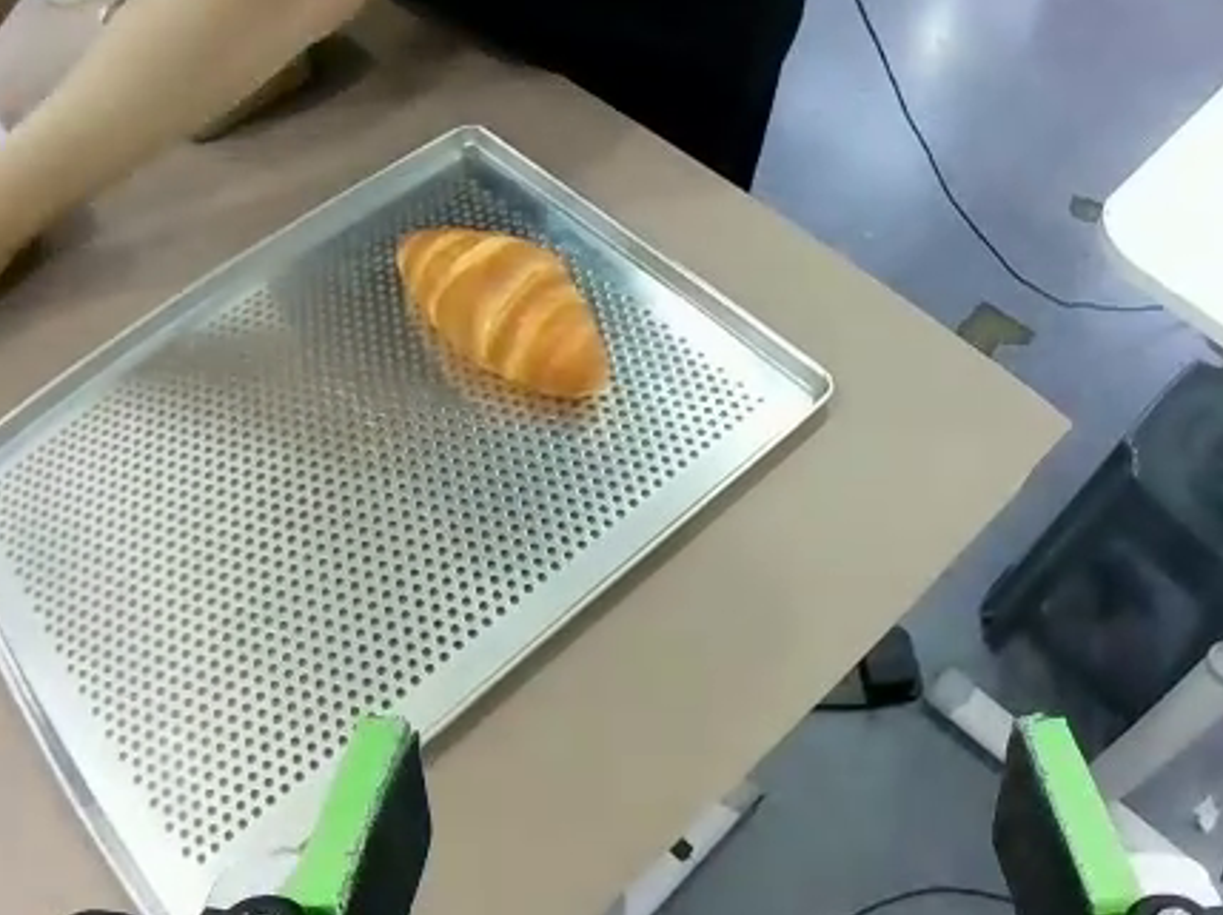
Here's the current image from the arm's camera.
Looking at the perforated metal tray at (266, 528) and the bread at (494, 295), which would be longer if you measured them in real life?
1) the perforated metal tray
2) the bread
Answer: 1) the perforated metal tray
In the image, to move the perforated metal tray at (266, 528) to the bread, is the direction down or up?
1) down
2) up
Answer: 2) up
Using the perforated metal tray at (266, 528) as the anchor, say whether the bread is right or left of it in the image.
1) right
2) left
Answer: 1) right
